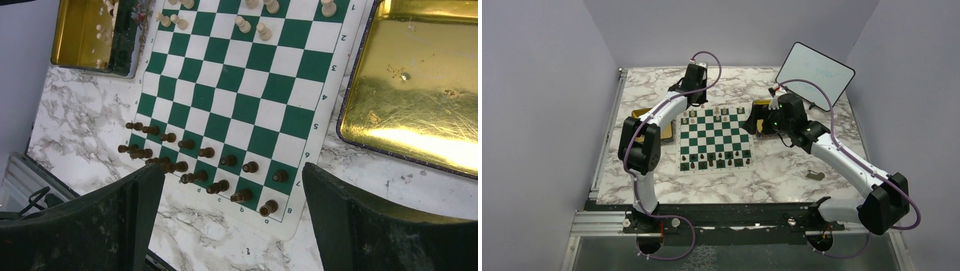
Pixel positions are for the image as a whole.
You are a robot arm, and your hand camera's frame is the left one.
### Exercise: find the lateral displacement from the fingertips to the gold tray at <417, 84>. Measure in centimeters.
right by 19.4 cm

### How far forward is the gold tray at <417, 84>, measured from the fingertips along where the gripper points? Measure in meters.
0.125 m

